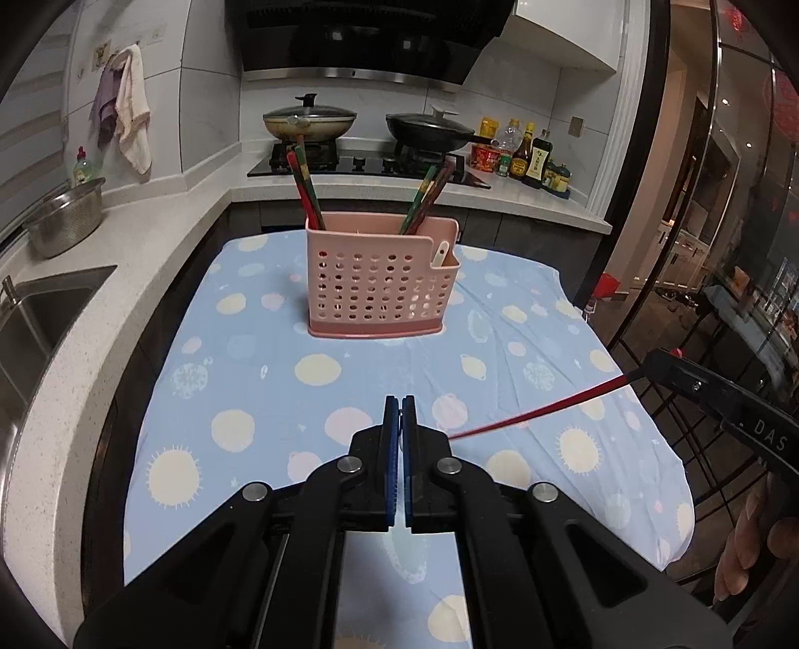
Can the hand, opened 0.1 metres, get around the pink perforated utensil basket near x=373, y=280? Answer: no
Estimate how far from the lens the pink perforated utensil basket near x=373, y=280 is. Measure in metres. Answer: 0.349 metres
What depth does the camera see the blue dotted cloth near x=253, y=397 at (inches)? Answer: 11.8 inches
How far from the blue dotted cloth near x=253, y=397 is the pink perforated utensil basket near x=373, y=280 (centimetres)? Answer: 18.8 centimetres
